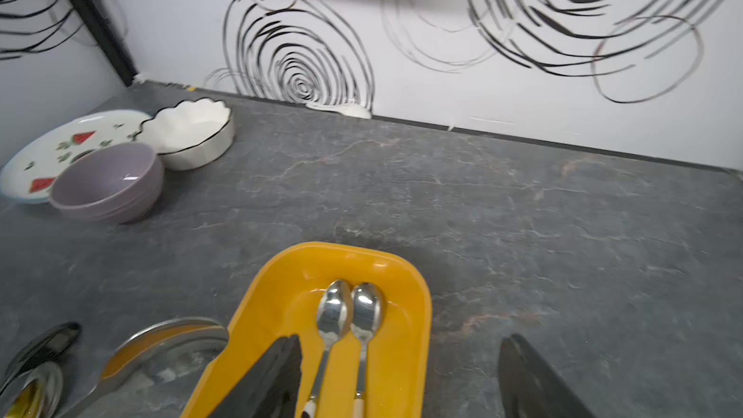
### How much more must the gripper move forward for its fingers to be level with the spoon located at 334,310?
6.2 inches

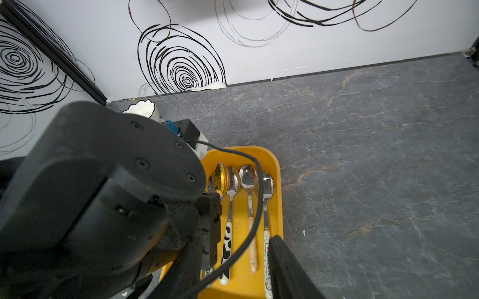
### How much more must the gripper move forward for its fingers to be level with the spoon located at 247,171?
8.2 inches

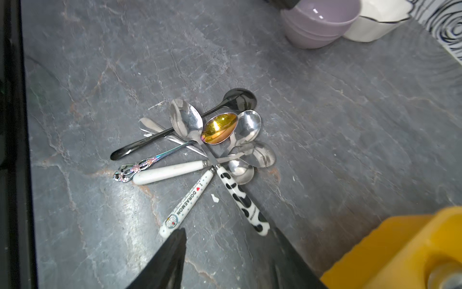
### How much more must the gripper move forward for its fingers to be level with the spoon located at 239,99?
7.1 inches

